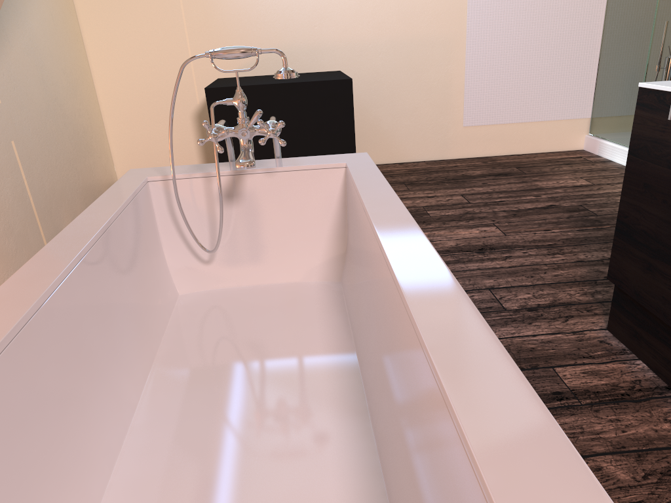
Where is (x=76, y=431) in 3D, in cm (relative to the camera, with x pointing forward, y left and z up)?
(106, 47, -29)

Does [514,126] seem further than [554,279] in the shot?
Yes

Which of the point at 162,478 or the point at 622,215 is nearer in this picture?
the point at 162,478

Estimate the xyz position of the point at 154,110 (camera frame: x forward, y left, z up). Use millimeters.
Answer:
(4503, 1405, 1275)

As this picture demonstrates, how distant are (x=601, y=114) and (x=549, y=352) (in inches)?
133

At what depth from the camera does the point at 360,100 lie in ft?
15.1

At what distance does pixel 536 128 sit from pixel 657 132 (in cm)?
334

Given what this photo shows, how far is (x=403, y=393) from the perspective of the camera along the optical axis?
3.23ft

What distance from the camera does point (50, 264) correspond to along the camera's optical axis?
3.71 ft

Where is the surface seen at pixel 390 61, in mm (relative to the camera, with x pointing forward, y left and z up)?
(4502, -429, 1656)

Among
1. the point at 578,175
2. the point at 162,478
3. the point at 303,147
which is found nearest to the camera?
the point at 162,478

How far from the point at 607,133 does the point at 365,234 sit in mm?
3903

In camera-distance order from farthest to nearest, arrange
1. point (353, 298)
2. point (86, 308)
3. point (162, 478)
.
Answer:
point (353, 298), point (86, 308), point (162, 478)

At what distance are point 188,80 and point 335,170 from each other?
9.98 feet

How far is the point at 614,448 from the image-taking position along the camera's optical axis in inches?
60.4

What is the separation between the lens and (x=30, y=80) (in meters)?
3.31

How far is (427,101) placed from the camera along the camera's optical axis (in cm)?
465

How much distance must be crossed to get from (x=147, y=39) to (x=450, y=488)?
173 inches

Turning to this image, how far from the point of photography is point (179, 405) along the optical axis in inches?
51.8

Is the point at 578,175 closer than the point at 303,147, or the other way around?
the point at 303,147

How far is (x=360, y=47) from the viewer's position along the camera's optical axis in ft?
14.6

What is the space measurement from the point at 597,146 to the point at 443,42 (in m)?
1.50

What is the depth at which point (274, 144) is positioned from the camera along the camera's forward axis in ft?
6.44
